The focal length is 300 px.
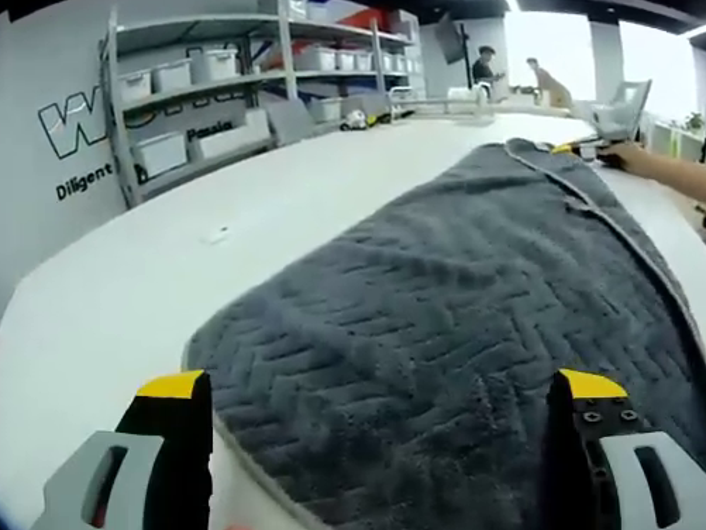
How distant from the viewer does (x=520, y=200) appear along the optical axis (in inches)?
11.90

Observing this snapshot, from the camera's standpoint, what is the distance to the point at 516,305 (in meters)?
0.166

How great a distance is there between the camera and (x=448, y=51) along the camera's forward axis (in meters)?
1.858

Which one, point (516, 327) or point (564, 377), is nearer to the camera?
point (564, 377)

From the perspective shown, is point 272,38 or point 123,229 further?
point 272,38

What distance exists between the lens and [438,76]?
195.56 inches

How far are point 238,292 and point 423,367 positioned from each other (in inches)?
6.40

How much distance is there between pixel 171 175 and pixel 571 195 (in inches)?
86.40

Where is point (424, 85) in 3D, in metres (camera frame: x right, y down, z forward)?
(1.238, -3.210, 4.546)

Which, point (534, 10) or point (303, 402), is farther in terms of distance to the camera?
point (534, 10)

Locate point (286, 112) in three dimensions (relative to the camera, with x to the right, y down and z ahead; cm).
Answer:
(-56.8, -123.9, 218.7)

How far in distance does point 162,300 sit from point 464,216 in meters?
0.311

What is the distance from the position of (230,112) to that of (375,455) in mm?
3040

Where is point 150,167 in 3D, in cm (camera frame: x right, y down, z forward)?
(-146.6, -65.8, 168.6)

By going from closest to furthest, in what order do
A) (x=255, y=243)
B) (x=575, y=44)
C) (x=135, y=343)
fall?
(x=135, y=343)
(x=255, y=243)
(x=575, y=44)

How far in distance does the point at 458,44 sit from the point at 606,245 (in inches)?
84.63

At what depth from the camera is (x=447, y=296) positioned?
187 mm

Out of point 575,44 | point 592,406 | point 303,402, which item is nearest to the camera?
point 592,406

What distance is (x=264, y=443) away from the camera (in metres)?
0.117

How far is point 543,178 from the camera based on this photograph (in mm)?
354

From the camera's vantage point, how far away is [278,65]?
259.4 centimetres

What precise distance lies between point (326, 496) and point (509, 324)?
13.2cm

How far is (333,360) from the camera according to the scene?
0.521 feet
